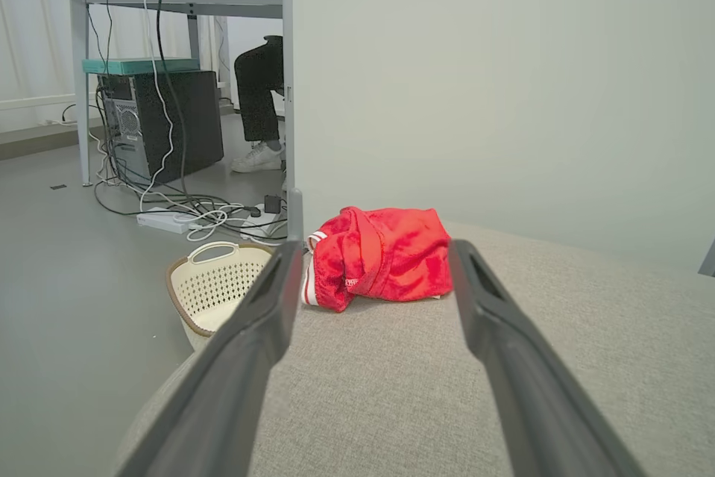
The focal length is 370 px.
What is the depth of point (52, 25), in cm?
208.9
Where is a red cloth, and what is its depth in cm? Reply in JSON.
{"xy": [379, 248], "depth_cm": 37.3}
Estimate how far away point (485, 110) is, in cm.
78.0
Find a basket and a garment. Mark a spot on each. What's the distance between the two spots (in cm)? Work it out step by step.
Basket: at (207, 284), depth ≈ 86.2 cm
Garment: at (260, 71), depth ≈ 171.7 cm
Offset in the image plane ≈ 88.7 cm
Depth offset = 171.7 - 86.2 = 85.5 cm
Straight-line distance = √(offset in the image plane² + depth offset²) = √(88.7² + 85.5²) = 123.2 cm
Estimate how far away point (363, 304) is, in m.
0.37
